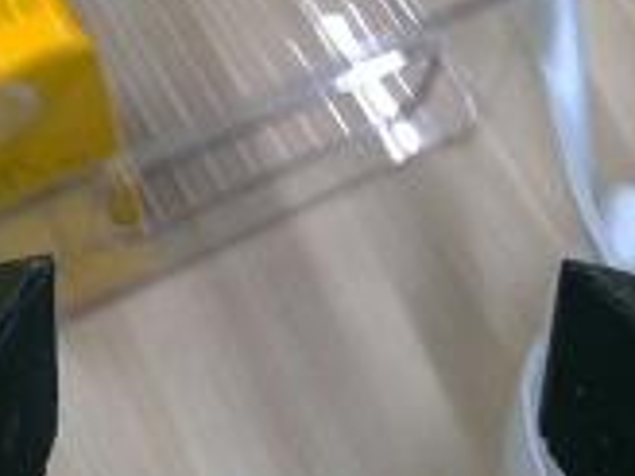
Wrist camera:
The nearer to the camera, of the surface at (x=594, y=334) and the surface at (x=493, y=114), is the surface at (x=594, y=334).
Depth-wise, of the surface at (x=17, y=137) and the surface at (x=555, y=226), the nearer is the surface at (x=17, y=137).
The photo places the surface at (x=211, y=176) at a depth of 0.25 m.
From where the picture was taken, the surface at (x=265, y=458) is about 0.22 m away.
